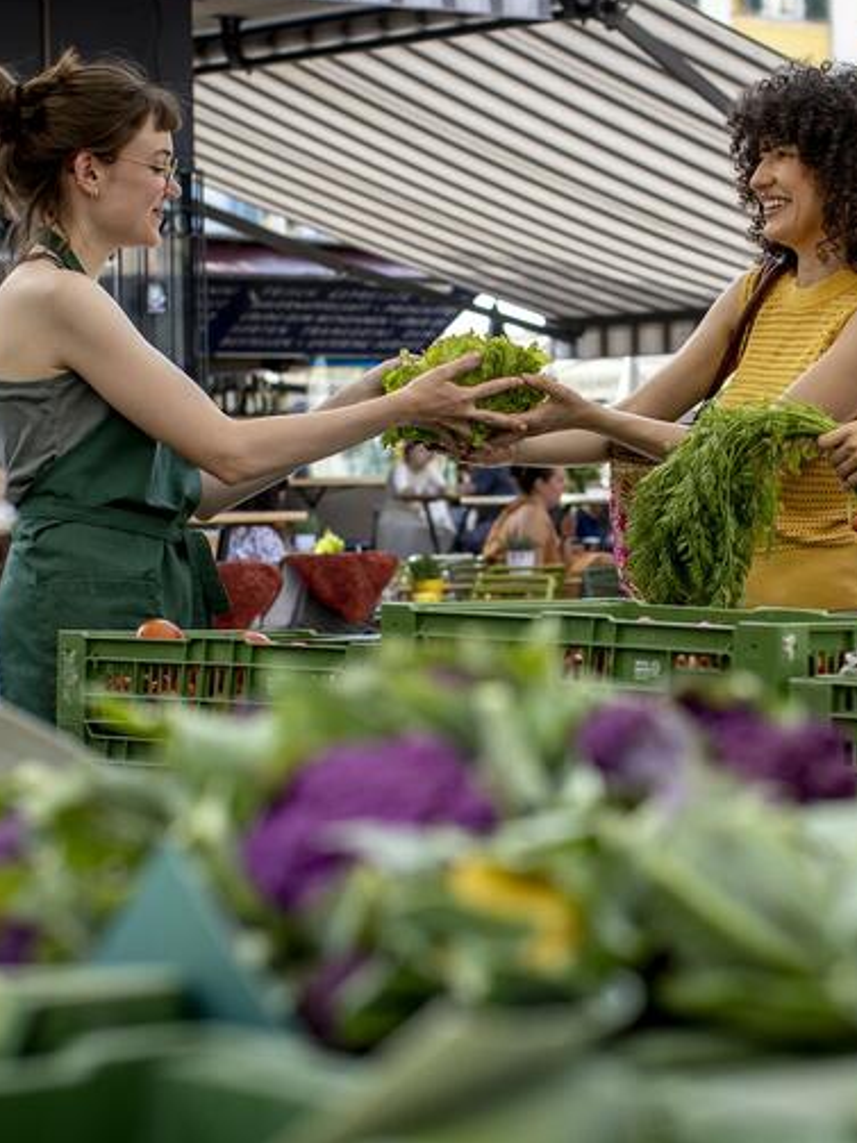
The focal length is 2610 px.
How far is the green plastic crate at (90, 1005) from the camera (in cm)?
143.2
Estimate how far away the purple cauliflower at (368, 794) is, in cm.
152.3
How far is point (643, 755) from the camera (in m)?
1.60
